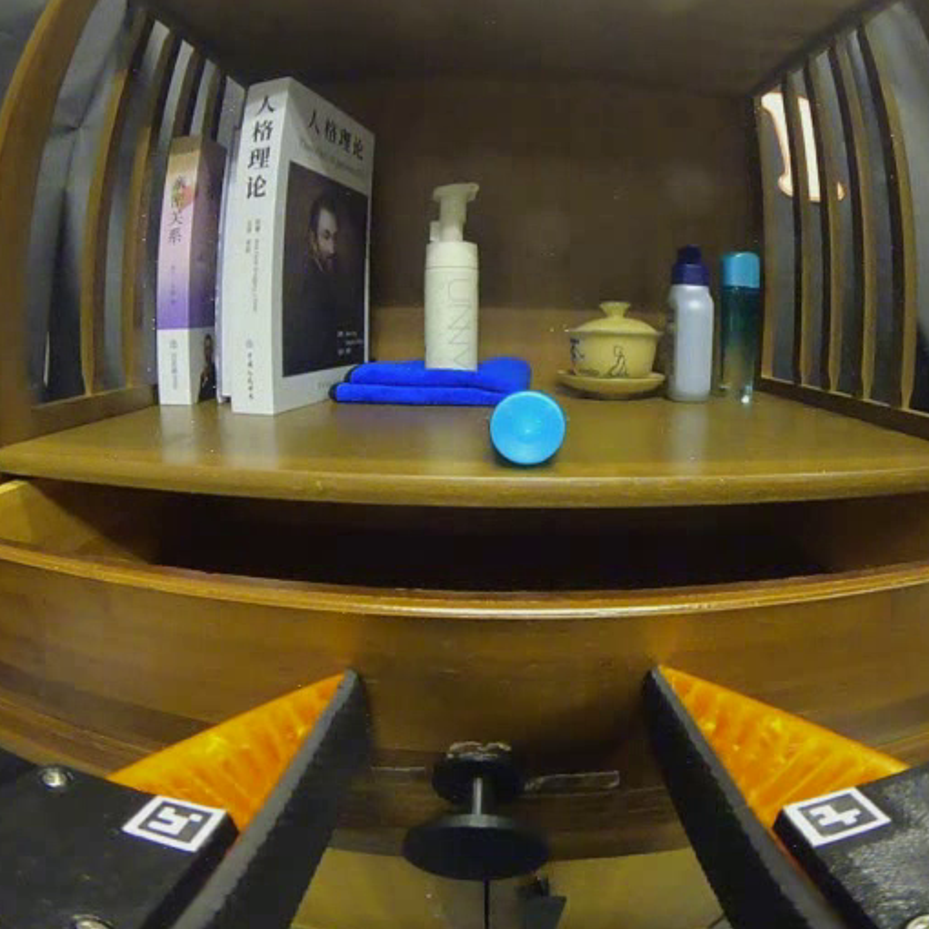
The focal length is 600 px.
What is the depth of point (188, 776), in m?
0.08
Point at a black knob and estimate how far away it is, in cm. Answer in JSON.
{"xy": [470, 847], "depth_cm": 10.3}
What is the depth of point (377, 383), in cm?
42.6
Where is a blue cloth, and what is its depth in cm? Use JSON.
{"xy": [388, 383], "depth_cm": 42.6}
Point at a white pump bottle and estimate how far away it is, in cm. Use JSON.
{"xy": [454, 265], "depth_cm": 45.3}
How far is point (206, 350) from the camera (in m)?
0.42
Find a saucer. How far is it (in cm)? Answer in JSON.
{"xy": [616, 388], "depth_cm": 45.4}
